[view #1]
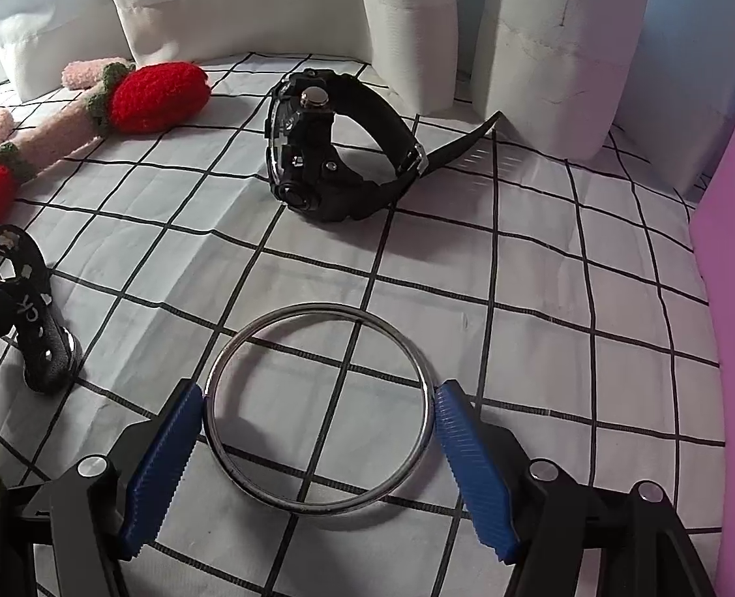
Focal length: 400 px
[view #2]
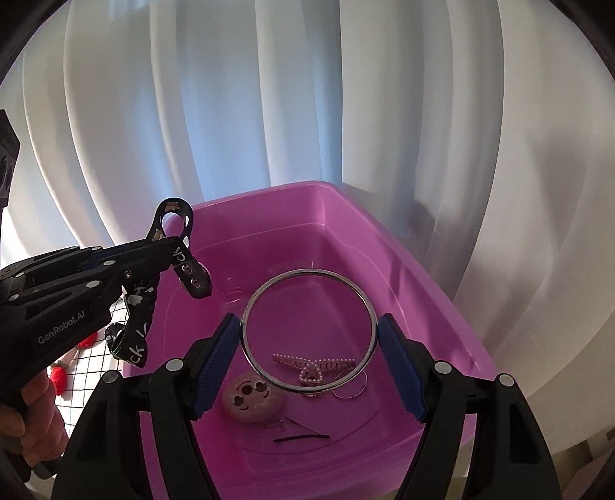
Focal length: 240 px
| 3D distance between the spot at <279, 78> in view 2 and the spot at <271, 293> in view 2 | 355mm. |
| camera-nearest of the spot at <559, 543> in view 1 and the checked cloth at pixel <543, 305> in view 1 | The spot at <559, 543> in view 1. |
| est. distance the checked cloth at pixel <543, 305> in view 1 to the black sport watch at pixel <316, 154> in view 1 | 106mm. |
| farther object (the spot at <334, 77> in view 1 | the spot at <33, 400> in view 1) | The spot at <334, 77> in view 1. |
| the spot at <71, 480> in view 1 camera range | 58mm. |
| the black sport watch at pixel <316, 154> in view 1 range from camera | 137mm. |
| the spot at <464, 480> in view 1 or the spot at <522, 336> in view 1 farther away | The spot at <522, 336> in view 1. |
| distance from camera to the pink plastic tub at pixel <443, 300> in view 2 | 165mm. |
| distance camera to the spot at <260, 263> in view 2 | 395mm. |
